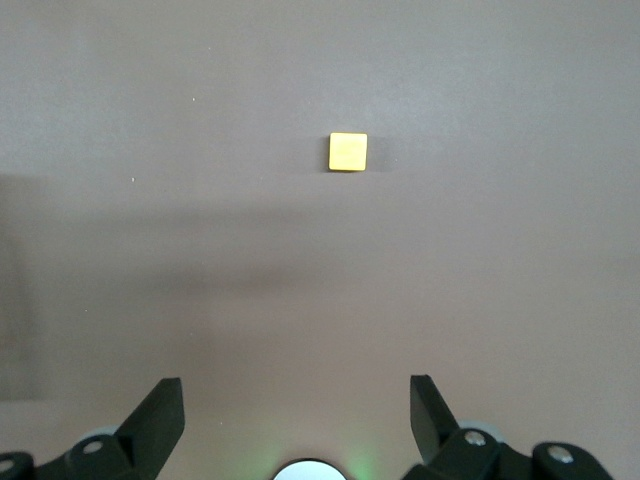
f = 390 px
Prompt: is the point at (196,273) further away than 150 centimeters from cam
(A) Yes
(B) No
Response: B

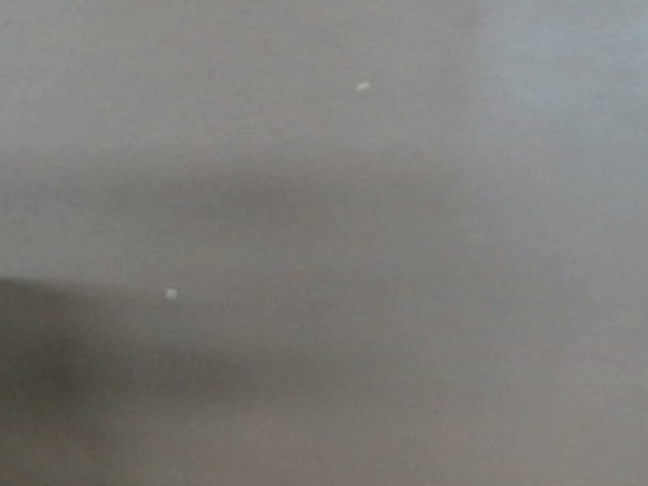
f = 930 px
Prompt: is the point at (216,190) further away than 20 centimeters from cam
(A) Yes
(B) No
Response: A

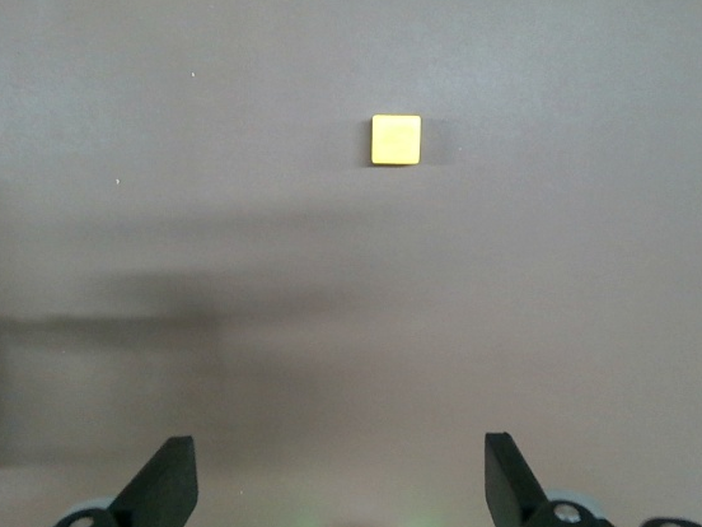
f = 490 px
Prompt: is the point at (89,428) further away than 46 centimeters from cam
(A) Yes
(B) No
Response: A

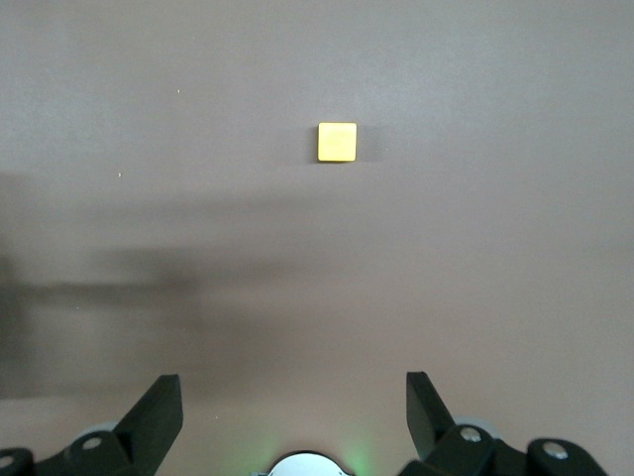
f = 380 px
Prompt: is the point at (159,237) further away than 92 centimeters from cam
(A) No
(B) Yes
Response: A

